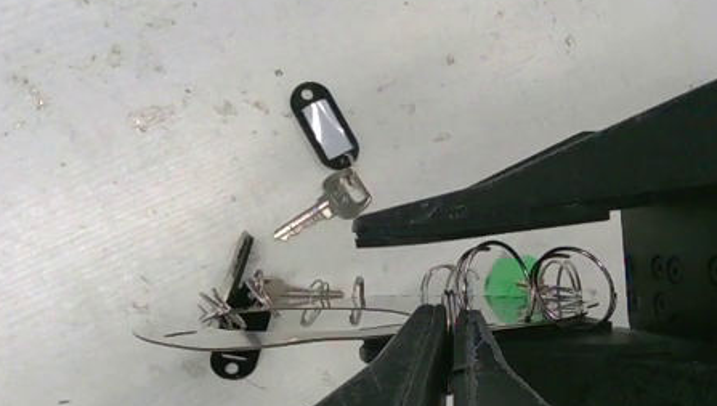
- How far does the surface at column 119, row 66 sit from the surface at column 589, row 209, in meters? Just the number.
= 0.274
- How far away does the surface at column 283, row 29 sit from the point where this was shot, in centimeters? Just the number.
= 37.6
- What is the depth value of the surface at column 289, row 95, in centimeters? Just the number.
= 37.2
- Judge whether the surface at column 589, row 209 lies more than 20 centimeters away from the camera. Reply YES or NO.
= NO
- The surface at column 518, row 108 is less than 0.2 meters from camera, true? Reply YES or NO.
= NO
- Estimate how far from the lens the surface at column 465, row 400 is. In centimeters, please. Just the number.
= 9.0
